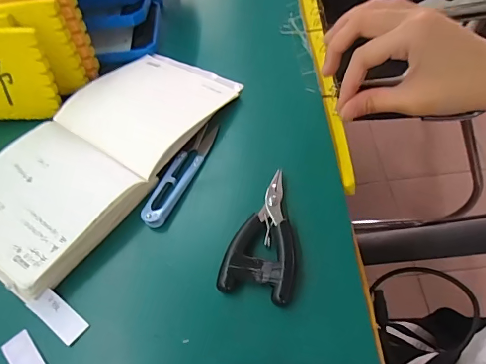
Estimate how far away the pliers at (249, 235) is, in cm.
28.1
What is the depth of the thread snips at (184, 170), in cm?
32.1
